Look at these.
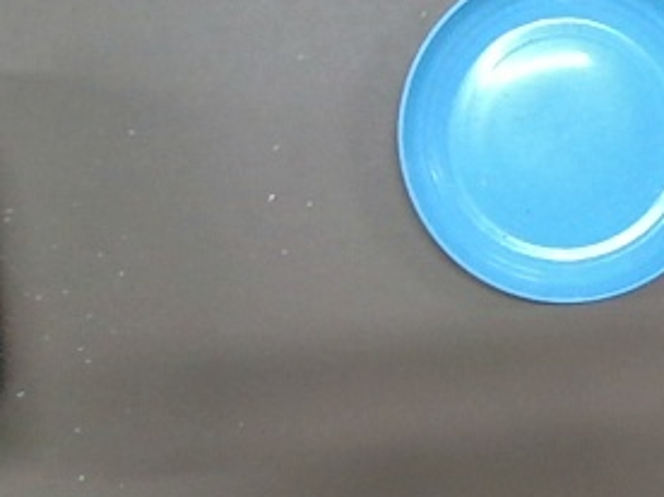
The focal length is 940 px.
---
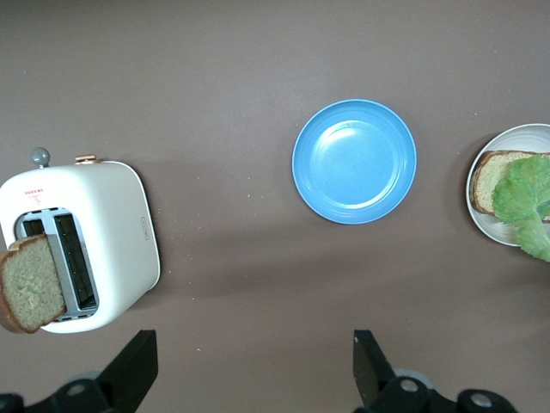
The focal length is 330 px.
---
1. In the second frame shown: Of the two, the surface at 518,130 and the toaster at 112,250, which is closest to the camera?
the toaster at 112,250
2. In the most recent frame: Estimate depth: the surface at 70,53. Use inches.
21.2 inches
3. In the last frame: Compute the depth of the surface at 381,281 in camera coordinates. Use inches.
23.0 inches
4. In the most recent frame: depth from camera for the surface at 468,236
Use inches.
22.4 inches
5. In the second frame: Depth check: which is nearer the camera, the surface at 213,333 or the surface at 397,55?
the surface at 397,55
